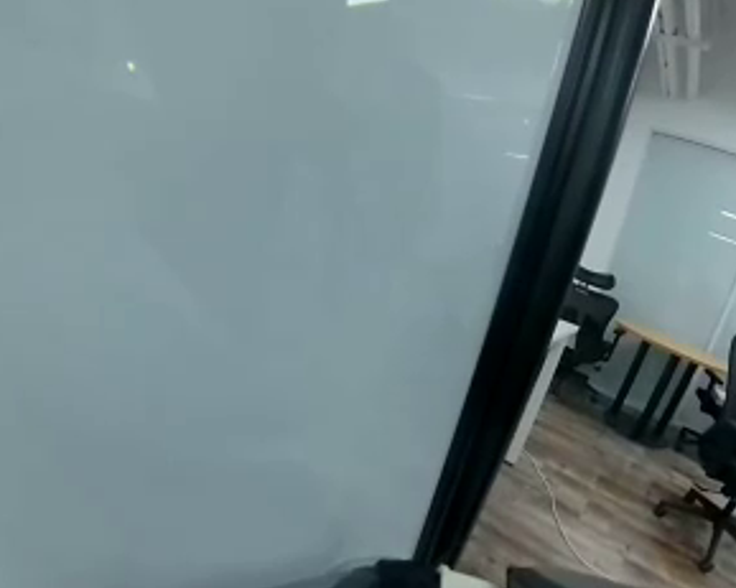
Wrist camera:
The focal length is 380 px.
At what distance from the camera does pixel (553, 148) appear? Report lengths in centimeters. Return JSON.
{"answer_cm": 12}
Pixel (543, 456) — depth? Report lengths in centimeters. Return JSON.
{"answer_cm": 184}
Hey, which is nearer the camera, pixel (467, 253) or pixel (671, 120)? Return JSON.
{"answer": "pixel (467, 253)"}
